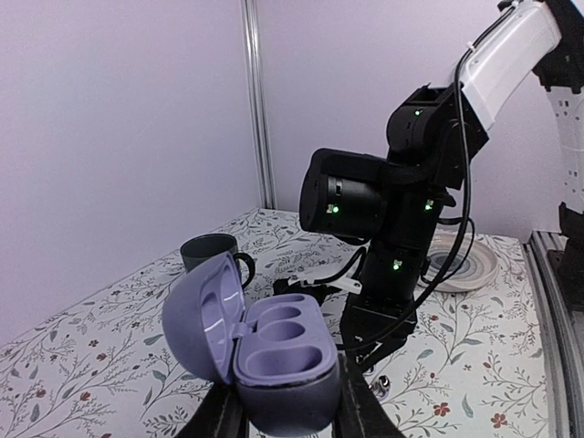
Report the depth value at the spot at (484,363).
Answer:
approx. 11.2 in
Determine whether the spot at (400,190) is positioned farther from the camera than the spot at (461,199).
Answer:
no
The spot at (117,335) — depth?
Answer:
approx. 15.5 in
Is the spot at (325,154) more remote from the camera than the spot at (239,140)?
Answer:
no
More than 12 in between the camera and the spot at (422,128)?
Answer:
no
